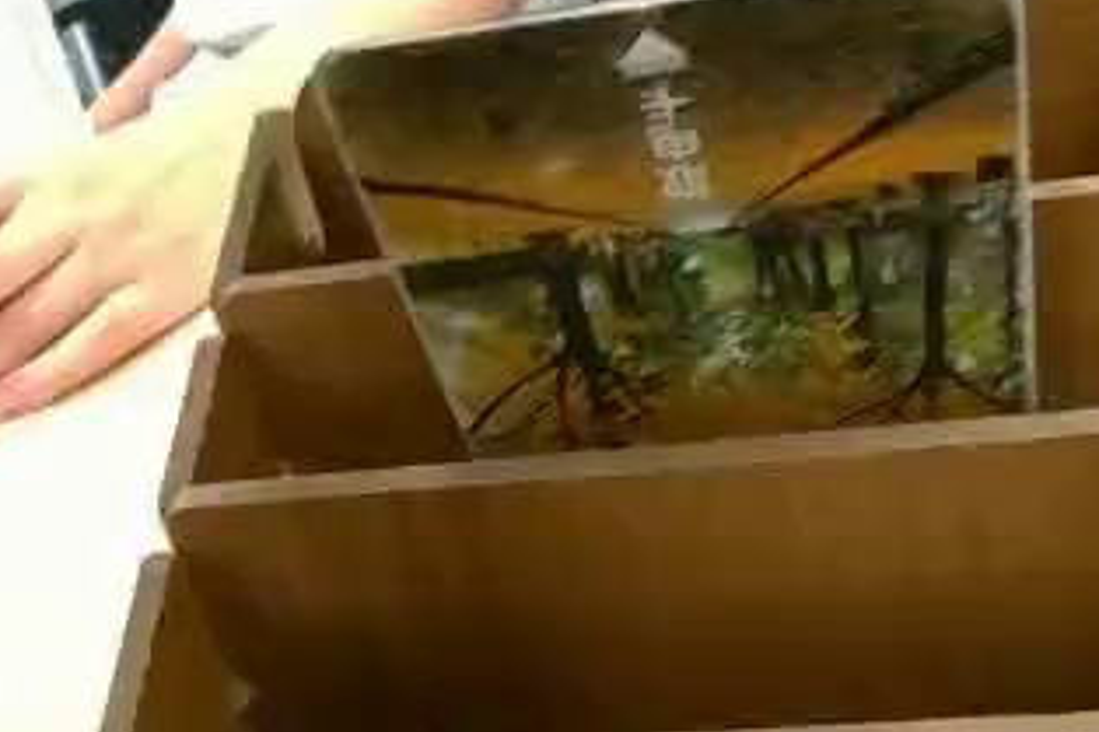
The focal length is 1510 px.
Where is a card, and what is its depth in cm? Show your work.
Location: (687, 183)
Opposite edges: (381, 235), (1023, 181)
Size in pixels = sqrt((1023 - 381)^2 + (235 - 181)^2) = 644 px
Actual size: about 5.3 cm
Distance from the camera = focal length * actual size / size in pixels = 1510 * 5.3 / 644 = 12.4 cm
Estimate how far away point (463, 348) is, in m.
0.139
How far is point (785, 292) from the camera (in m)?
0.131
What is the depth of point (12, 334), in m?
0.410
